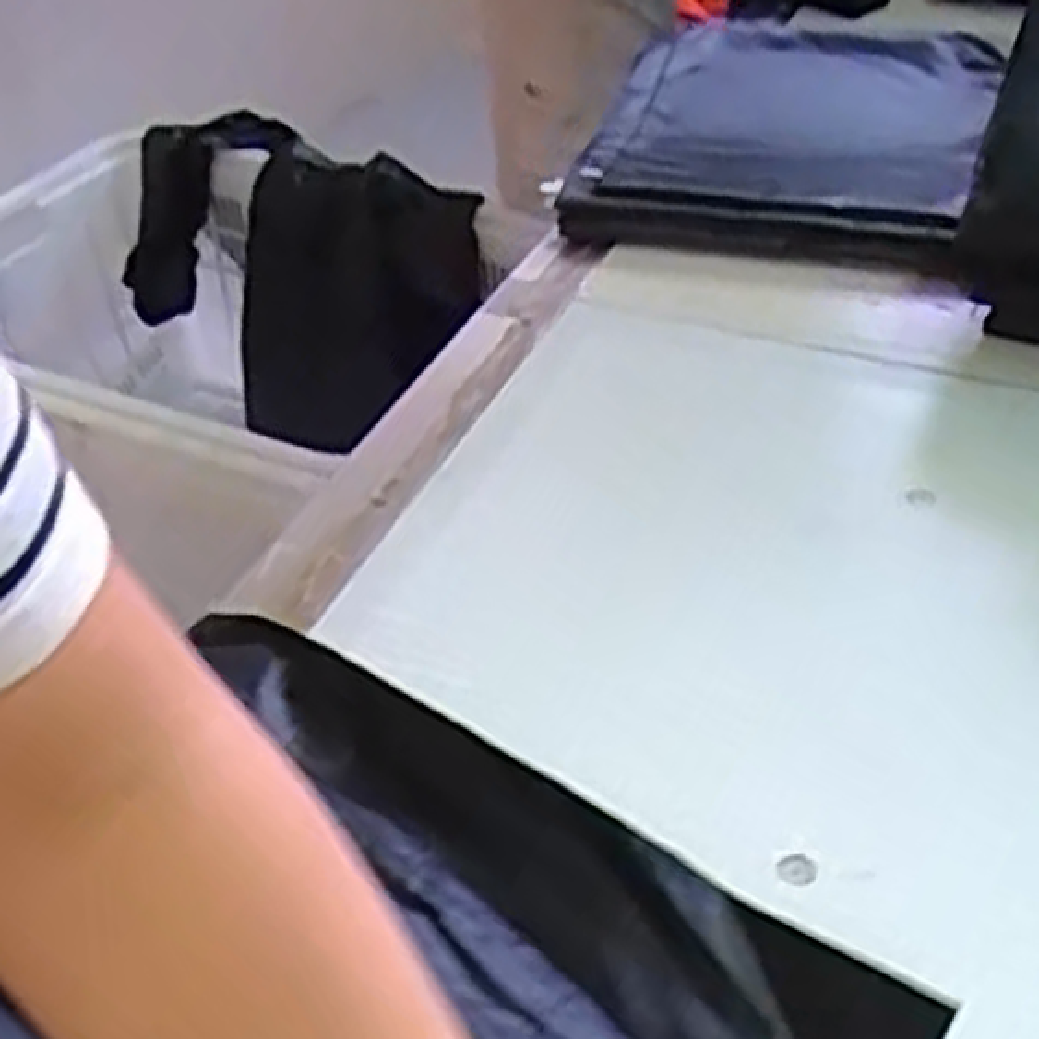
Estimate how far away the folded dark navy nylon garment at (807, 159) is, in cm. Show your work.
Edge pixels: (578, 157), (972, 182)
Physical span ≈ 28.7 cm
Apparent span = √((972 - 578)² + (182 - 157)²) = 395 px
Focal length ≈ 1390 px
Distance = focal length × physical span / apparent span = 1390 × 28.7 / 395 = 101.0 cm
